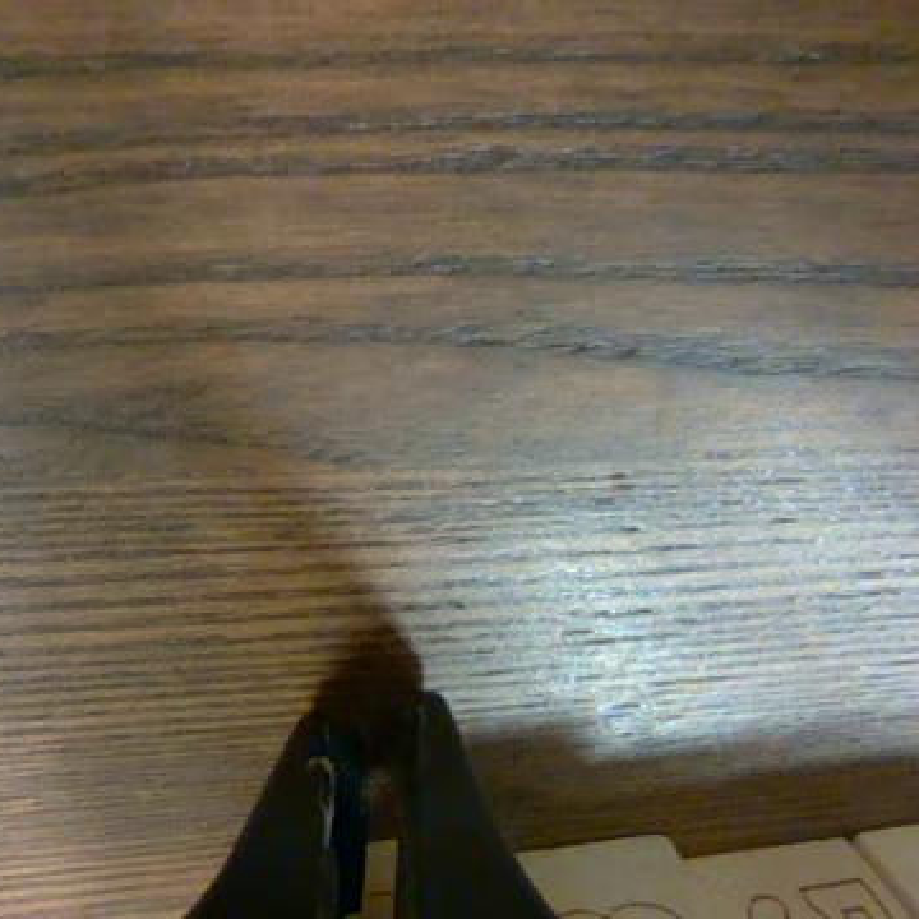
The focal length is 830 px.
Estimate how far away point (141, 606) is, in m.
0.087
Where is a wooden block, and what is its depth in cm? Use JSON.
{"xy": [813, 879], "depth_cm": 11.5}
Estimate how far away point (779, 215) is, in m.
0.079
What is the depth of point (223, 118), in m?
0.068
